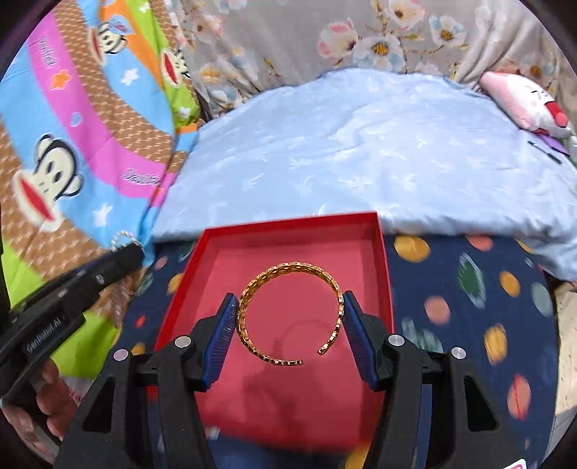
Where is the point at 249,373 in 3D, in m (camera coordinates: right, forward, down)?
(-0.044, 0.207, 0.140)

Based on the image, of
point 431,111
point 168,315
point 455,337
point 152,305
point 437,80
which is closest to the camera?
point 455,337

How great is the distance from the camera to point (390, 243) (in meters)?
0.268

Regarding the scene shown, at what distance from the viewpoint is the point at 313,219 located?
0.269m

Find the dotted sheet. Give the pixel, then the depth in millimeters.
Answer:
(468, 288), 196 millimeters

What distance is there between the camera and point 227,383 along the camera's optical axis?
0.203 metres

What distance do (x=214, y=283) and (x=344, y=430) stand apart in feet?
0.815

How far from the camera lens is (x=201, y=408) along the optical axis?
184 mm

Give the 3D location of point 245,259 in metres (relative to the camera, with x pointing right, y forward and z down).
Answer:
(-0.064, 0.315, 0.024)

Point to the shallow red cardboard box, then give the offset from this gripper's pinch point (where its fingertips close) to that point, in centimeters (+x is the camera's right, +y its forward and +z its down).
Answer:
(382, 253), offset (9.2, 8.2, -2.6)

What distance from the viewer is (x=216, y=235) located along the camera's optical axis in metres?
0.314

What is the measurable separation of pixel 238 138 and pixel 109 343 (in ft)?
1.889

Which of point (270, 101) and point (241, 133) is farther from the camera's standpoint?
point (270, 101)

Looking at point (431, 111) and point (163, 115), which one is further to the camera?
point (163, 115)

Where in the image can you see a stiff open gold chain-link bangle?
(289, 313)

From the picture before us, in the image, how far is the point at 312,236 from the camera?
11.24 inches

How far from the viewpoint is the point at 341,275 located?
257mm

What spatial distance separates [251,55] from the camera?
0.690 metres

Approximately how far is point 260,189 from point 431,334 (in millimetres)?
322
